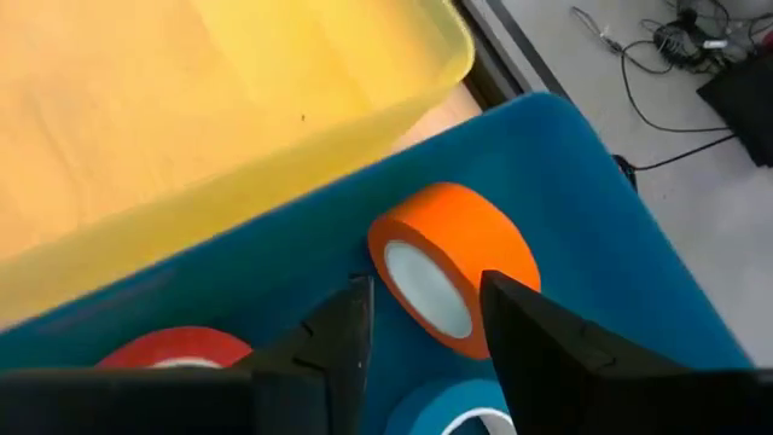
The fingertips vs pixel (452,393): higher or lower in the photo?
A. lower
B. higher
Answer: B. higher
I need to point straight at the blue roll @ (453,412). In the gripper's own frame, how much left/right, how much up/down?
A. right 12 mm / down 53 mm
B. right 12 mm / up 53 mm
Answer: A. right 12 mm / down 53 mm
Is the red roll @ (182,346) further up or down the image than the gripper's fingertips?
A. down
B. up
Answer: A. down
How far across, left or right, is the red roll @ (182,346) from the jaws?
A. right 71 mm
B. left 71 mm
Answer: B. left 71 mm
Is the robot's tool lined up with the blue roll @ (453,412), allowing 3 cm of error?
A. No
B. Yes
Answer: A. No
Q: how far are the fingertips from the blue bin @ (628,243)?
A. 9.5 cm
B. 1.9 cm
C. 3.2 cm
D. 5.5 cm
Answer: A. 9.5 cm
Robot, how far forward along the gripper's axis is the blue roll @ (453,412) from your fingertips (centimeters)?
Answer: 0.6 cm.
